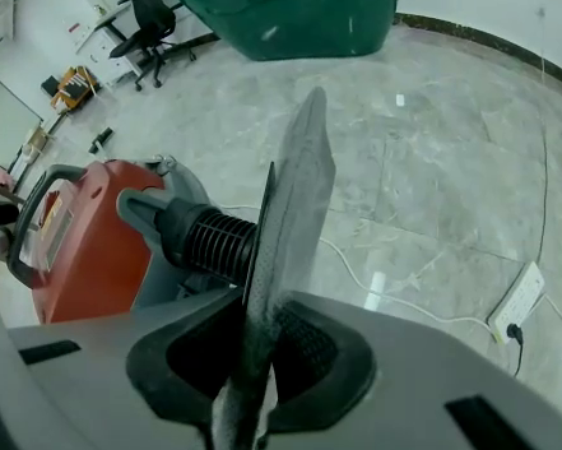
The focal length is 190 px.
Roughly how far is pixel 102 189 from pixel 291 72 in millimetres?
1016

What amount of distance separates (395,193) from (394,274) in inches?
8.62

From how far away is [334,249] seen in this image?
49.7 cm

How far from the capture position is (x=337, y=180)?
55.5 cm

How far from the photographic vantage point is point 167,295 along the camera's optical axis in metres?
0.17

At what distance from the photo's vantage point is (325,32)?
24.69 inches

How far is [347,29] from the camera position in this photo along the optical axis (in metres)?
0.59

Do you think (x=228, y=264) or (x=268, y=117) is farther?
(x=268, y=117)

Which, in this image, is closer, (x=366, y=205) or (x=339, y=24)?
(x=366, y=205)

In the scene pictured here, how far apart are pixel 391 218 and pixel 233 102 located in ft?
2.72

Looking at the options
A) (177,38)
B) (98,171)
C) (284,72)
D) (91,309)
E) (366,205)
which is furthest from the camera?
(177,38)

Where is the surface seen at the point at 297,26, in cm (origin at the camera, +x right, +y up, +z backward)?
(11.3, 89.6, -61.6)

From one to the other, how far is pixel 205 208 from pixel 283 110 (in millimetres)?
715

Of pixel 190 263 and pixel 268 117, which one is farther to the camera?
pixel 268 117

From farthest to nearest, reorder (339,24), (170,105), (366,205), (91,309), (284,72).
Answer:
1. (170,105)
2. (284,72)
3. (339,24)
4. (366,205)
5. (91,309)

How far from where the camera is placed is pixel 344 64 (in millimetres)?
733

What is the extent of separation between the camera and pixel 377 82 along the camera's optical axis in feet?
2.15

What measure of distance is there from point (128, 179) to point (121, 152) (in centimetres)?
122.3

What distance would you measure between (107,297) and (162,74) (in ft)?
6.74

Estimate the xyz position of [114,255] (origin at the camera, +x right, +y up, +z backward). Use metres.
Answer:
(-0.130, -0.029, -0.120)

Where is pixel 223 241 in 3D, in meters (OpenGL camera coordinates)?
(-0.041, -0.013, -0.138)

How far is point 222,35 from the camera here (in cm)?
74.1

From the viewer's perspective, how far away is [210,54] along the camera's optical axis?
44.60 inches
